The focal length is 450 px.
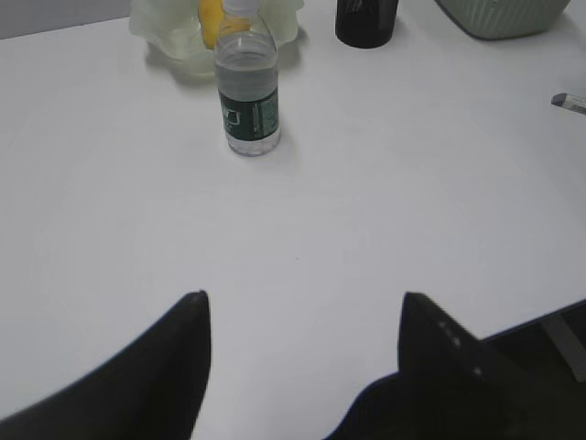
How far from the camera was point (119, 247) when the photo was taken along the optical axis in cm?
40.7

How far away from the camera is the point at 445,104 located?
525mm

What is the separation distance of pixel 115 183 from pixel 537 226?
0.407 metres

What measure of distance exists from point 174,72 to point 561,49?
1.634 feet

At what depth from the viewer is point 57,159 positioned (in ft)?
1.547

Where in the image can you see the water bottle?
(246,87)

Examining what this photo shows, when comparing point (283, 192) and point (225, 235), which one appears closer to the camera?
point (225, 235)

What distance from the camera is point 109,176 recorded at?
45.8 centimetres

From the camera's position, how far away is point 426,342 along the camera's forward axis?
9.7 centimetres

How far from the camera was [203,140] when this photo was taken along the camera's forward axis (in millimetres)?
488

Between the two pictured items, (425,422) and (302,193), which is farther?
(302,193)

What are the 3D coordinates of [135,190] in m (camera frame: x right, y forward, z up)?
(-0.155, 0.447, 0.013)

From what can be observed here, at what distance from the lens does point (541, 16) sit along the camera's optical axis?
581mm

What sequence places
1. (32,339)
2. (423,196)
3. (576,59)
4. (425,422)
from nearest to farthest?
(425,422) < (32,339) < (423,196) < (576,59)

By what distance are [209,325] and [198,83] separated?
47.1 centimetres

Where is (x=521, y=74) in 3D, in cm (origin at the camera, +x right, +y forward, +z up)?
(28.1, 55.9, 15.9)

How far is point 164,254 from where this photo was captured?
1.321 feet

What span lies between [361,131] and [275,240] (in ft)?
0.556
